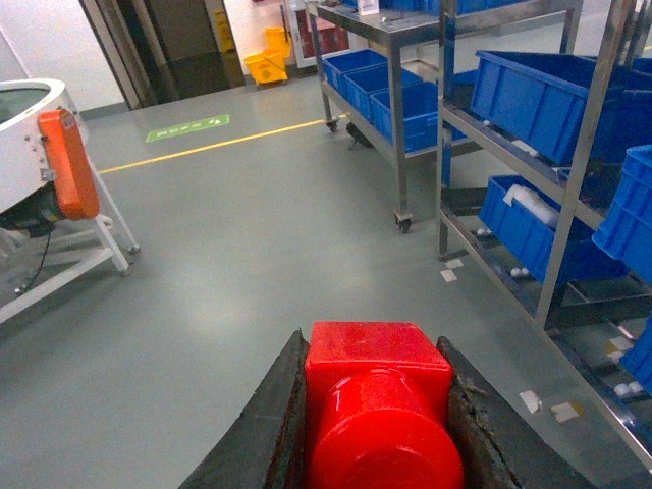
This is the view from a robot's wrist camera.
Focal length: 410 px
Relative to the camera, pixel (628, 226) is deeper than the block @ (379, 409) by 22 inches.
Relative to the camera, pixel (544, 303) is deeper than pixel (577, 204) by 8 inches.
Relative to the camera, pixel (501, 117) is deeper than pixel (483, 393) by 42 inches.
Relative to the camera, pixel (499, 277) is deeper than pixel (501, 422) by 48 inches.
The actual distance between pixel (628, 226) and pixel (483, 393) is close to 28 inches.
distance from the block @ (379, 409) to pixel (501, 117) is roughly 49 inches
